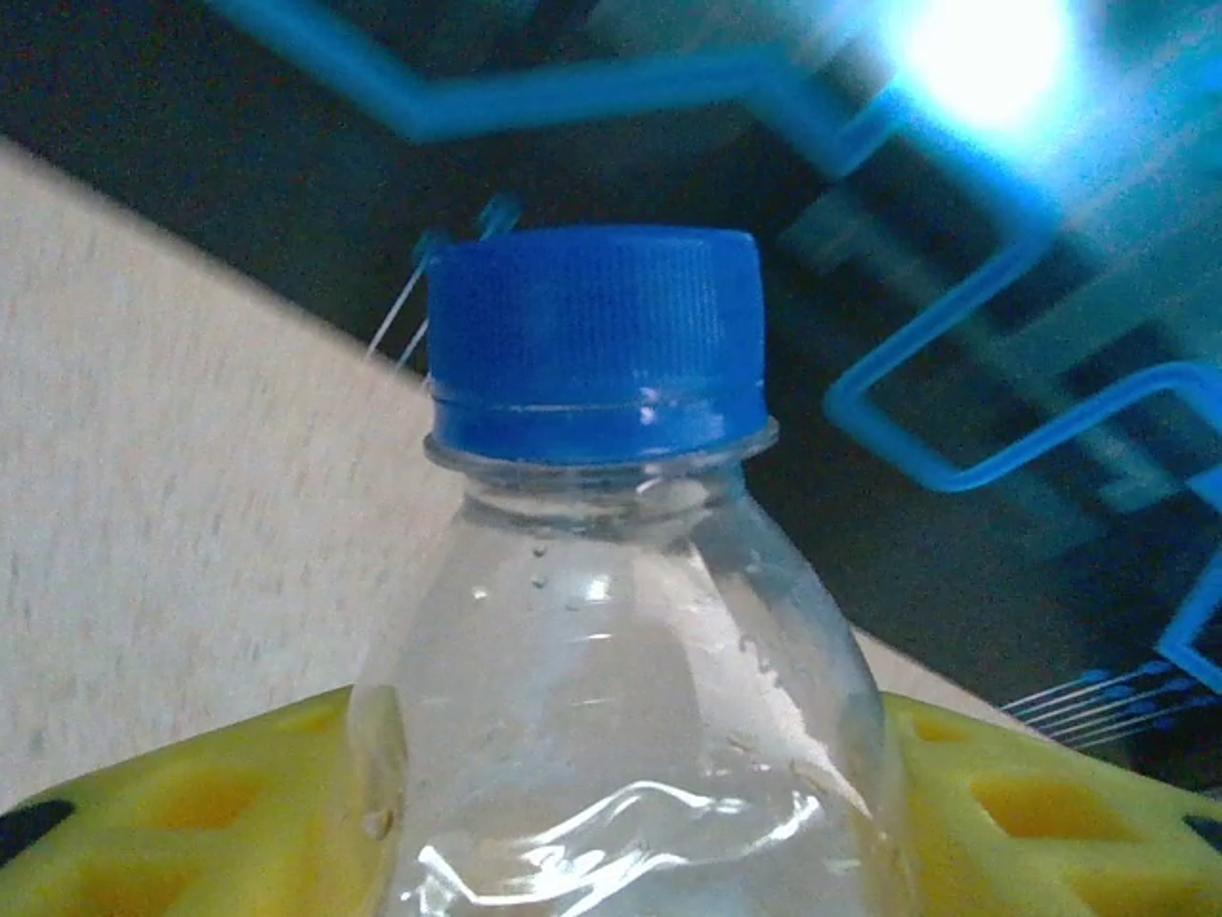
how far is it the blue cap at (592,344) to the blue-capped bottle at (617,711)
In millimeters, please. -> 35mm
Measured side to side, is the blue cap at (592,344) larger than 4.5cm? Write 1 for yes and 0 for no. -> 0
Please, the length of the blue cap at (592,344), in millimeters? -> 36mm
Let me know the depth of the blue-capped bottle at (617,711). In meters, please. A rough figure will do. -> 0.07m
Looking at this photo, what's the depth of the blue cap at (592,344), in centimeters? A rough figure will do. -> 7cm
